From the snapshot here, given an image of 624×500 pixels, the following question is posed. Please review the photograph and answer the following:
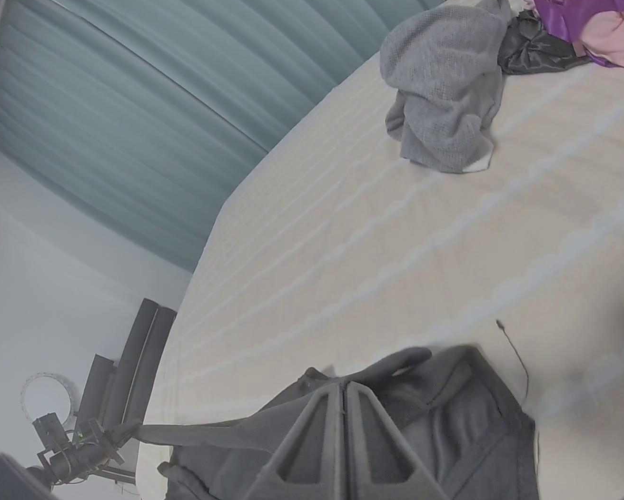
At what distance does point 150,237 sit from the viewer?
213.2cm

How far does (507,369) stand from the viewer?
11.3 cm

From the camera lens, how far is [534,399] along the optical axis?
0.303 feet

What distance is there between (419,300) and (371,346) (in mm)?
58

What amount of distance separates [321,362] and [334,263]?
0.390 ft

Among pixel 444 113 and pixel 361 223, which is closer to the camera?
pixel 444 113

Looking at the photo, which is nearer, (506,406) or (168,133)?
(506,406)

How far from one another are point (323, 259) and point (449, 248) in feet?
0.56

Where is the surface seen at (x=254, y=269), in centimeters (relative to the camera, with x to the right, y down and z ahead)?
(-11.7, 3.9, 49.8)

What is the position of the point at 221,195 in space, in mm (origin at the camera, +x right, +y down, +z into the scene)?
(-669, -402, 1770)

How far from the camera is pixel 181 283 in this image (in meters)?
2.41

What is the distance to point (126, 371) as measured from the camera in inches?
63.91

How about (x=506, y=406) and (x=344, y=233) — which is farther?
(x=344, y=233)

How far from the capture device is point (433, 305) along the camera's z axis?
17.6cm

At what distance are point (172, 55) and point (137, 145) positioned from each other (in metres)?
0.68

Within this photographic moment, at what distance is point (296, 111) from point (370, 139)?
110.3cm

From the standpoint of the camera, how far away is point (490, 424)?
0.10 m

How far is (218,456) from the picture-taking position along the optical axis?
0.28 metres

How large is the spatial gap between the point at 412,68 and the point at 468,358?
0.28 metres

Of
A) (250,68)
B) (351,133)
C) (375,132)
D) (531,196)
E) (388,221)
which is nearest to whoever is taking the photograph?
(531,196)

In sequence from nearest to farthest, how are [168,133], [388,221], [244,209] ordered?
[388,221] → [244,209] → [168,133]

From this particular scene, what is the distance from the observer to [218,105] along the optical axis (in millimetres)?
1300

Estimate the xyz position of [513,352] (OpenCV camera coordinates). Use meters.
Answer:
(0.123, 0.063, 0.115)
